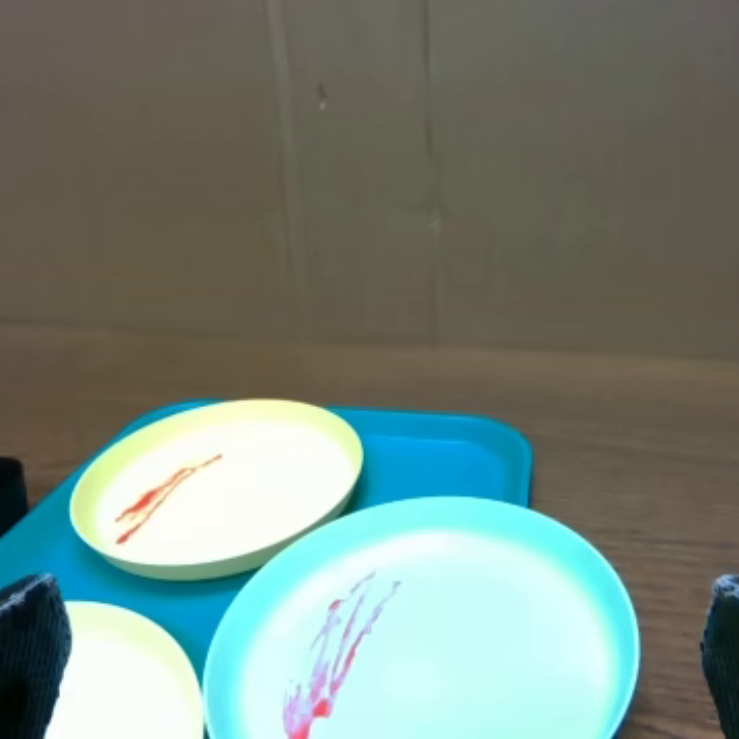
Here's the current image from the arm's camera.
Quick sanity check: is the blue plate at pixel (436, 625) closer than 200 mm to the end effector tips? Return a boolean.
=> False
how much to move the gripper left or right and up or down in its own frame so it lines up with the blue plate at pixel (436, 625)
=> Right: 25 mm, then down: 179 mm
